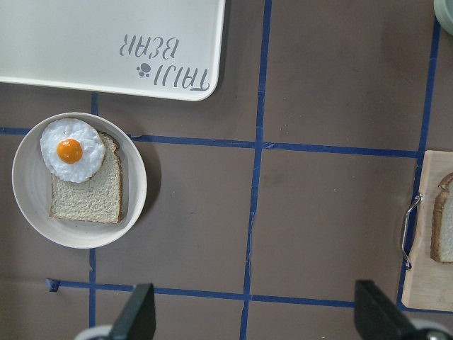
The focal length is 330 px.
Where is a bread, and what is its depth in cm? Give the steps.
Pixel: (442, 215)
Edge pixels: (441, 180), (441, 262)
Size in pixels = 262 - 180 = 82 px
True size: about 11.8 cm
Distance = focal length * true size / size in pixels = 330 * 11.8 / 82 = 47.5 cm
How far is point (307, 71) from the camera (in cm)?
46.6
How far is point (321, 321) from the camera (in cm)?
51.5
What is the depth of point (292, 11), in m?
0.456
